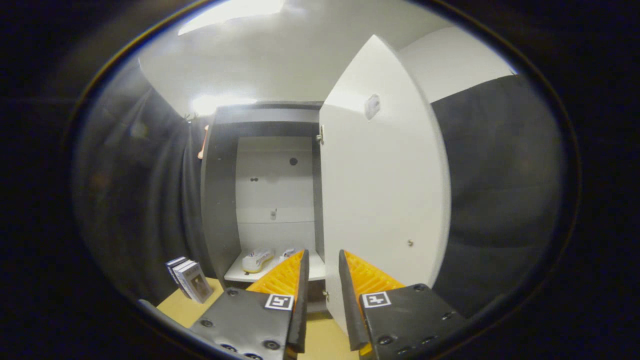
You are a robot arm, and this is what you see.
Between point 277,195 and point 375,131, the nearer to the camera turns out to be point 375,131.
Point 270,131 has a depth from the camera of 582 mm.
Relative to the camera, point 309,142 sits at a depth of 761 mm.
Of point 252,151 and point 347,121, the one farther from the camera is point 252,151.
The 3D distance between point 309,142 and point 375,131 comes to 592 mm.
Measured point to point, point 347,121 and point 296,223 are 556 mm apart.
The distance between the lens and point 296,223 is 703 mm.
